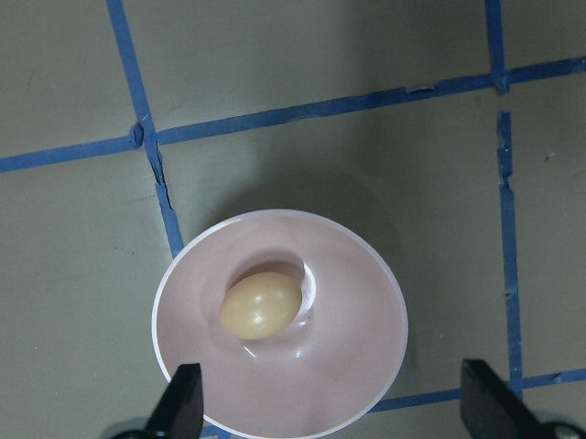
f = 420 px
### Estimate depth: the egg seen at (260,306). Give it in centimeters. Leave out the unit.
27.7

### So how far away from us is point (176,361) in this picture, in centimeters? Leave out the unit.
26.2

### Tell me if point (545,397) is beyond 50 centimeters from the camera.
No

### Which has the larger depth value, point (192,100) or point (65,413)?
point (65,413)

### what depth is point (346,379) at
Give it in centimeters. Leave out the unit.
28.2

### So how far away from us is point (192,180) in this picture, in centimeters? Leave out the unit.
29.7

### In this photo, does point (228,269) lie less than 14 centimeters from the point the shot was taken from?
No

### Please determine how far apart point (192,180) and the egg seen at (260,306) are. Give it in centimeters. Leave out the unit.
9.9

